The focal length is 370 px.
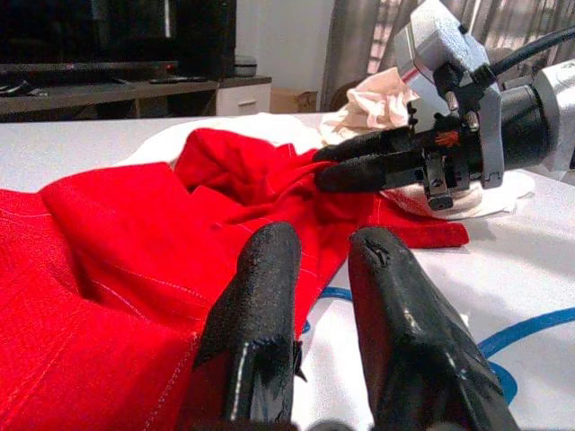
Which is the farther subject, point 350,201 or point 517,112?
point 350,201

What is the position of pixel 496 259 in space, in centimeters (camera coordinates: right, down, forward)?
(17.1, 3.4, 29.6)

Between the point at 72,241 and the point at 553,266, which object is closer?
the point at 72,241

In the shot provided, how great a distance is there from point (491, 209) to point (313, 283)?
0.853 ft

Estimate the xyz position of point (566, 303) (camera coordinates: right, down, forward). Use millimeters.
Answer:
(192, 59, 248)

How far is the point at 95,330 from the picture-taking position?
85 mm

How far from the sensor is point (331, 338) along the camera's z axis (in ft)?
0.652

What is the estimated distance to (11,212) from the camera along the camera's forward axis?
0.462 ft

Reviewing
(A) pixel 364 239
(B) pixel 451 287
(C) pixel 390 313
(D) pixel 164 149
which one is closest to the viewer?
(C) pixel 390 313

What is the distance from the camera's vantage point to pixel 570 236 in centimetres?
34.6

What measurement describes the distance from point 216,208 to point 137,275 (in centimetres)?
13.4

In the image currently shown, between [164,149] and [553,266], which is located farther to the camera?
[164,149]

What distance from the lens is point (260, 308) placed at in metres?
0.065

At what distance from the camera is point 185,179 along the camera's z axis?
1.026 ft

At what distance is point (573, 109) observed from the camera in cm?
19.0

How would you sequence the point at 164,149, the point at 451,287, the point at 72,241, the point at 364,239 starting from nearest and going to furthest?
the point at 364,239
the point at 72,241
the point at 451,287
the point at 164,149

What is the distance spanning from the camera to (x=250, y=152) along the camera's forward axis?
0.296m

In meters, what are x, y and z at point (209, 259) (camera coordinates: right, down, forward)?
(-0.033, 0.018, 0.149)

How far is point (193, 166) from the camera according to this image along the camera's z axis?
1.027ft

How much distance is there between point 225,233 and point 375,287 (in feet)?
0.491

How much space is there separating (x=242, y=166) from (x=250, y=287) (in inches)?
9.09

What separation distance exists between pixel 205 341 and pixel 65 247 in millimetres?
100

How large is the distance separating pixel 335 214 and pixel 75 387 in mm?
198
